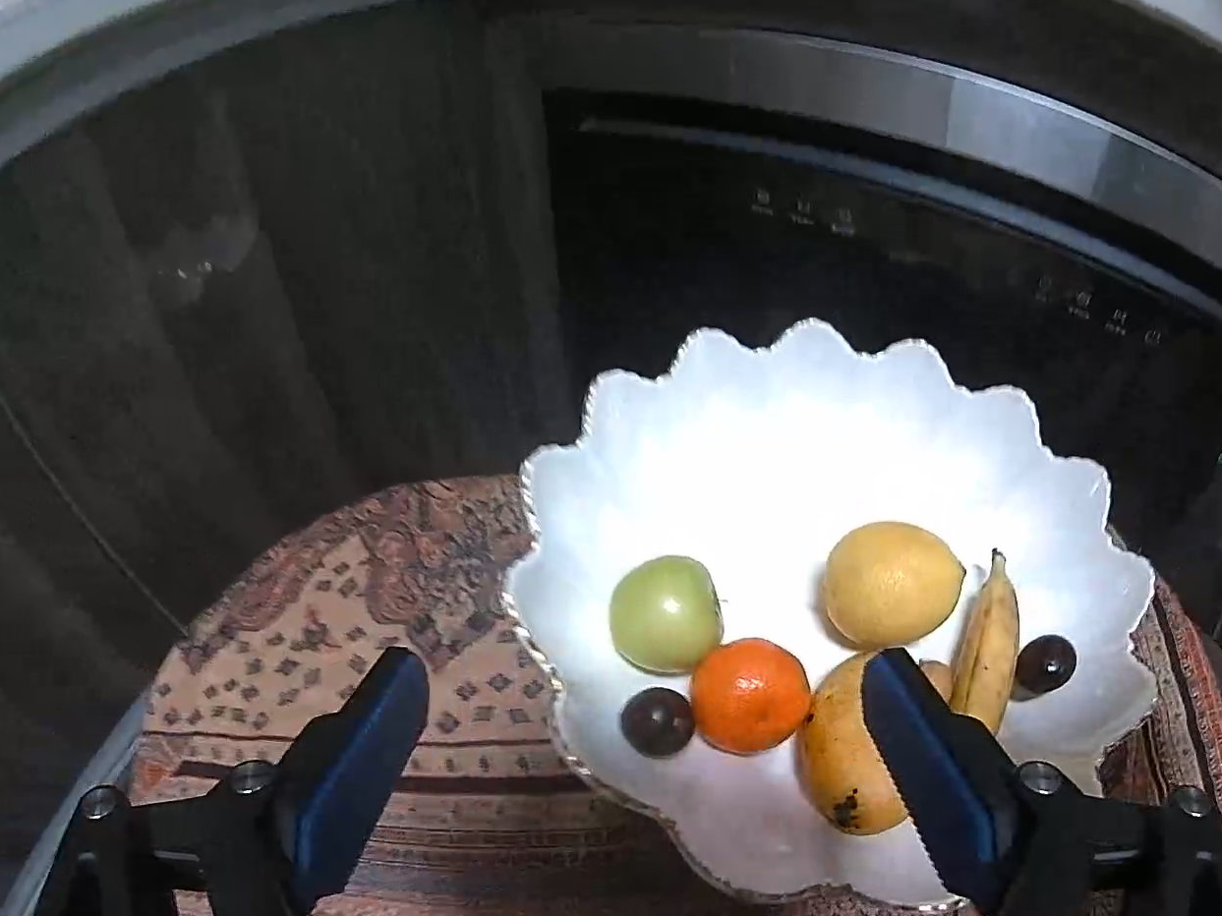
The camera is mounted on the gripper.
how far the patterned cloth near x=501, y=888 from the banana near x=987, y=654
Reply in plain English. Around 22.1 centimetres, point to point.
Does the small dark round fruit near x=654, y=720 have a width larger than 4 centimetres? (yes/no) No
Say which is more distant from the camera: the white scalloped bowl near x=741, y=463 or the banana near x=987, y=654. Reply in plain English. The white scalloped bowl, by depth.
